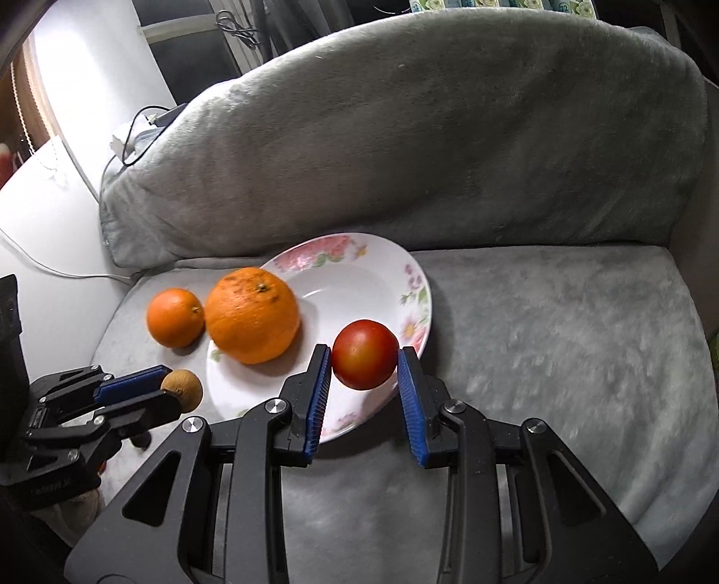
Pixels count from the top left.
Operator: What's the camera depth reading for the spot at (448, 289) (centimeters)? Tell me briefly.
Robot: From the viewpoint of this photo, the spot at (448, 289) is 20.4cm away.
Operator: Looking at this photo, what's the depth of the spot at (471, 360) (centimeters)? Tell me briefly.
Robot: The spot at (471, 360) sits 16.0cm from the camera.
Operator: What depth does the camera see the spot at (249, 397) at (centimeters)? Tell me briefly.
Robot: The camera sees the spot at (249, 397) at a depth of 17.4cm.
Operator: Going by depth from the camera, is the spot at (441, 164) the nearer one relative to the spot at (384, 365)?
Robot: no
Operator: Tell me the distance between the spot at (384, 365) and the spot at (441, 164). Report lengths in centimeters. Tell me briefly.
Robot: A string stretched from the spot at (384, 365) to the spot at (441, 164) would measure 14.4cm.
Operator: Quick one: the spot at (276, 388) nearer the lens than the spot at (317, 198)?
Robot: yes
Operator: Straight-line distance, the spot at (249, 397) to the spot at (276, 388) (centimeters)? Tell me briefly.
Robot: The segment joining the spot at (249, 397) and the spot at (276, 388) has a length of 2.2cm.
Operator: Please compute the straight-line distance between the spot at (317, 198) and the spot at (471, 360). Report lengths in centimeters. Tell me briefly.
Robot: Measured in 3D, the distance from the spot at (317, 198) to the spot at (471, 360) is 17.1cm.
